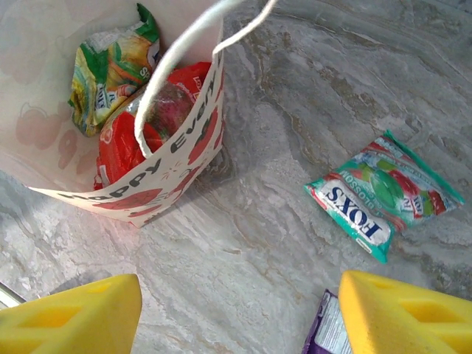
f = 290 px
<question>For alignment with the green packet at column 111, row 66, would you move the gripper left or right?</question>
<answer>Left.</answer>
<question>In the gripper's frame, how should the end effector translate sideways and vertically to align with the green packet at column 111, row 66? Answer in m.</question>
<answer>Move the gripper 0.133 metres to the left and 0.049 metres up.</answer>
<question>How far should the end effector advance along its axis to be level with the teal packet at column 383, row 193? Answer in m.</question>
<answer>0.247 metres ahead.</answer>
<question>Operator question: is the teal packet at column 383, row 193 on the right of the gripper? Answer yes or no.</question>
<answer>yes</answer>
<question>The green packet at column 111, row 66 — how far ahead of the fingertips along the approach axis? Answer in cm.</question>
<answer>Approx. 25.5 centimetres.</answer>
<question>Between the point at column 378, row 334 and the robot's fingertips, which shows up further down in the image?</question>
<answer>The point at column 378, row 334 is further down in the image.</answer>
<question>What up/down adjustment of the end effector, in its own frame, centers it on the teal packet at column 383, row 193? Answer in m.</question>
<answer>The up/down move of the end effector in its own frame that lines it up with the teal packet at column 383, row 193 is 0.100 metres down.</answer>
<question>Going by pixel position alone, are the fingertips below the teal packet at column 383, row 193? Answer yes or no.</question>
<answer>Yes.</answer>
